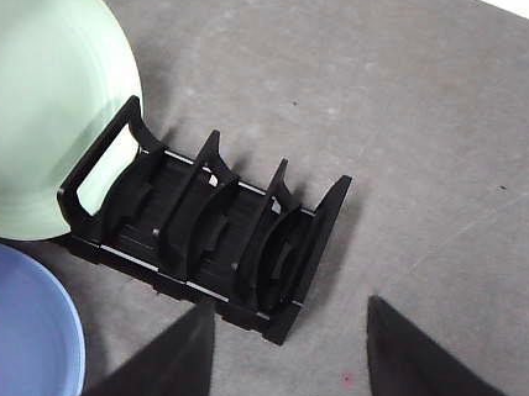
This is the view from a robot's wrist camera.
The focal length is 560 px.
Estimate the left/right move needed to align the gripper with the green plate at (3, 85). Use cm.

Around 20.1 centimetres to the left.

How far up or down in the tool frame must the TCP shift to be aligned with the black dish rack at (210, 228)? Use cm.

You'd move 12.8 centimetres down.

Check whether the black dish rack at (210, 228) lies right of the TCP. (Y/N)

N

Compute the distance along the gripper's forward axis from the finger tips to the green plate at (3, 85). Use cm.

Roughly 28.9 centimetres.

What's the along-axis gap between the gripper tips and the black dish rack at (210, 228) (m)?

Approximately 0.308 metres.

